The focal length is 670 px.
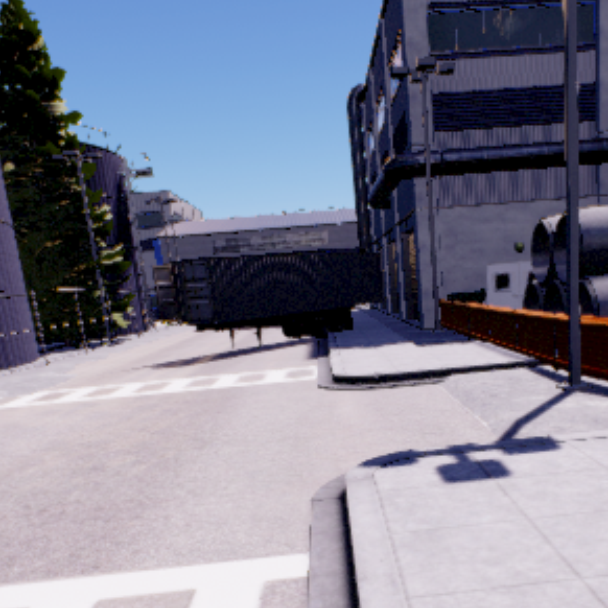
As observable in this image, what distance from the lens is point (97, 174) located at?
4814 centimetres

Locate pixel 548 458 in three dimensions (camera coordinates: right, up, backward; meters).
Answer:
(2.85, -1.79, -7.34)

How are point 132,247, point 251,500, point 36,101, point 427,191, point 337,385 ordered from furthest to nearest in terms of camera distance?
point 132,247 > point 36,101 > point 427,191 > point 337,385 > point 251,500

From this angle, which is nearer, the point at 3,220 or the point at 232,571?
the point at 232,571

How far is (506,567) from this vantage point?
4.61 metres

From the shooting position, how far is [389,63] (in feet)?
120

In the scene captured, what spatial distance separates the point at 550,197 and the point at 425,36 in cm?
823

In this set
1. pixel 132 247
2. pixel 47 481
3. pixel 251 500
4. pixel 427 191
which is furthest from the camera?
pixel 132 247

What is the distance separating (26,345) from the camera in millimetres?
31372

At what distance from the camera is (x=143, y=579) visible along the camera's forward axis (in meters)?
5.86

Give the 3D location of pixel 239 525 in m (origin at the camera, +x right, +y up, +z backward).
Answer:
(-0.70, -2.41, -7.02)

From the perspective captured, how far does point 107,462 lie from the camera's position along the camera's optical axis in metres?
10.7

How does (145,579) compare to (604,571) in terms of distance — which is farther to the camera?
(145,579)

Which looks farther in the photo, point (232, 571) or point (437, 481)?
point (437, 481)

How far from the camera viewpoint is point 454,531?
544cm

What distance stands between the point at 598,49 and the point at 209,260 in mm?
18218

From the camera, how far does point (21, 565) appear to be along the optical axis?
660 centimetres

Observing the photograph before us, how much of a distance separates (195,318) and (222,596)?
21.5 metres

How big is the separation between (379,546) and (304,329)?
2642 cm

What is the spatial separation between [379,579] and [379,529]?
3.38ft

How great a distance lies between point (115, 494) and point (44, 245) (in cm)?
3258

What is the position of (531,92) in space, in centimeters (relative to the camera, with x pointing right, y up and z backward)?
(965, 851, -2954)

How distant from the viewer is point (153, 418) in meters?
14.4
